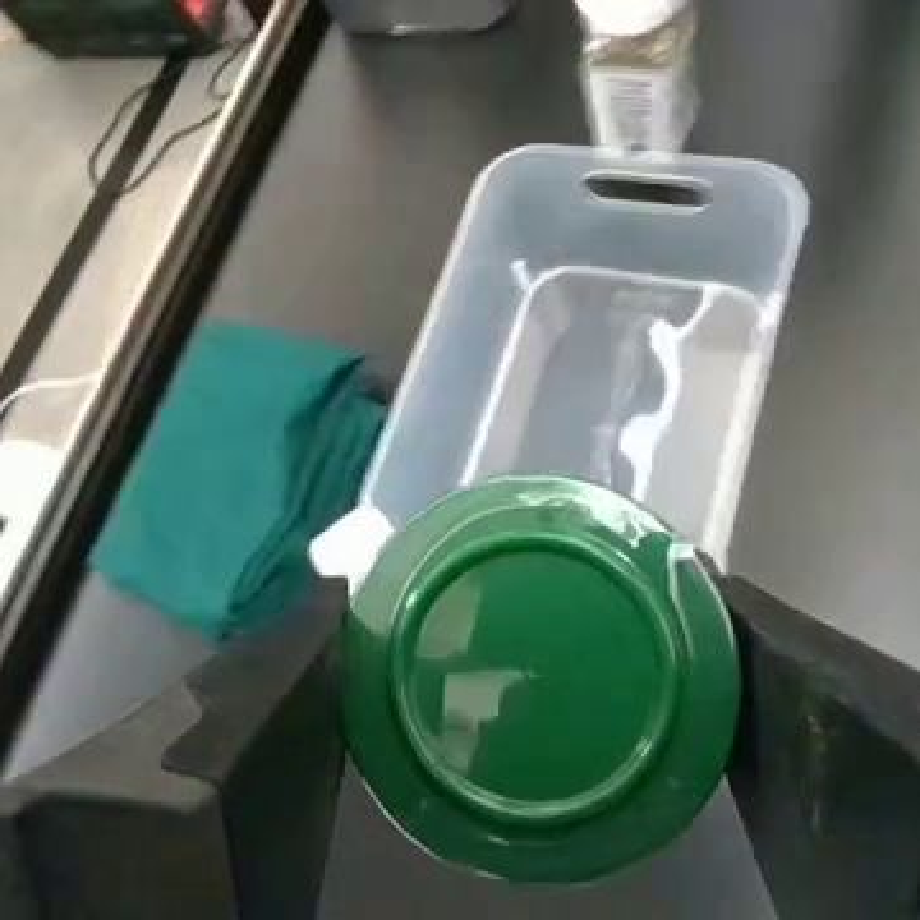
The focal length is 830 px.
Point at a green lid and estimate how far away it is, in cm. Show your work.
Position in the image: (540, 647)
Edge pixels: (348, 679), (737, 679)
Apparent size = 737 - 348 = 389 px
Physical size: about 4.3 cm
Distance from the camera = focal length * physical size / apparent size = 830 * 4.3 / 389 = 9.2 cm
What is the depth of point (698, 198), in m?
0.37
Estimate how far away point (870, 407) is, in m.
0.37
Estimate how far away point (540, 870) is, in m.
0.09
